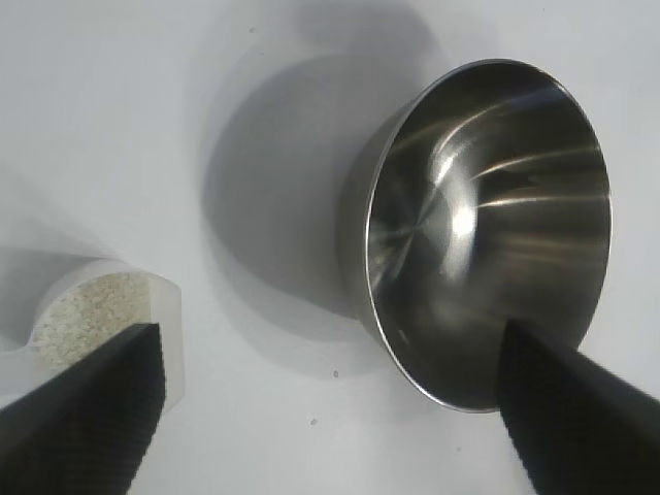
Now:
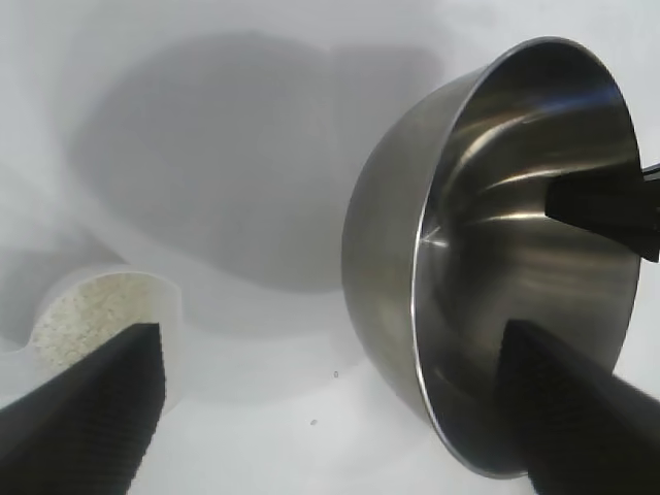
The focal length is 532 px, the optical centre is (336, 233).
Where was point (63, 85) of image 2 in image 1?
[62, 82]
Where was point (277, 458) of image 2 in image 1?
[280, 458]
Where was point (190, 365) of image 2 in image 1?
[191, 365]
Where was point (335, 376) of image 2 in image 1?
[336, 375]
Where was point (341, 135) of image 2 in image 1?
[343, 133]
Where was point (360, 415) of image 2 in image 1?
[363, 414]
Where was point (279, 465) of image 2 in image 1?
[282, 465]
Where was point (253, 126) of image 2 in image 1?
[254, 123]
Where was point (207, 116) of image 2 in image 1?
[208, 113]
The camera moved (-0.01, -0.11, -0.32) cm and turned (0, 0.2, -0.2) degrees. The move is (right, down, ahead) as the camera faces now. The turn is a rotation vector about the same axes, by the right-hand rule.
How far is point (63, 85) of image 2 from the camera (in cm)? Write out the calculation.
Same point in image 1: (62, 82)
Lens distortion: small
With the camera's turn undone = (62, 82) rotated by (0, -0.2, 0.2) degrees = (60, 81)
Disparity in y = 81 - 85 = -4 px, too small to triangulate
Depth by eye ≈ 29.0 cm
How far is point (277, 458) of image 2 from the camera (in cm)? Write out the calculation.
Same point in image 1: (280, 458)
Lens distortion: small
With the camera's turn undone = (280, 458) rotated by (0, -0.2, 0.2) degrees = (277, 458)
Disparity in x = 277 - 277 = 0 px, too small to triangulate
Depth by eye ≈ 37.4 cm
